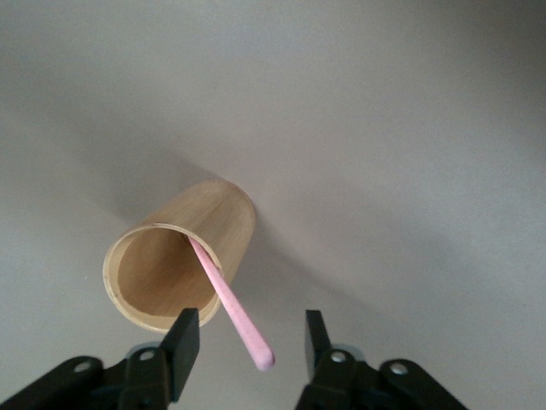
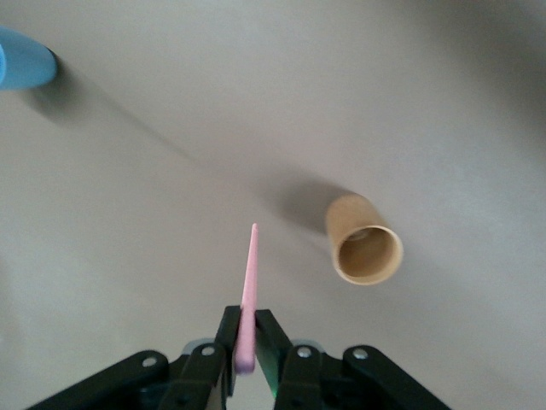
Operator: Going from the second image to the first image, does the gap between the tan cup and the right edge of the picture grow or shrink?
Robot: grow
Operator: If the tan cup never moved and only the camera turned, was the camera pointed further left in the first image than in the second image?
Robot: no
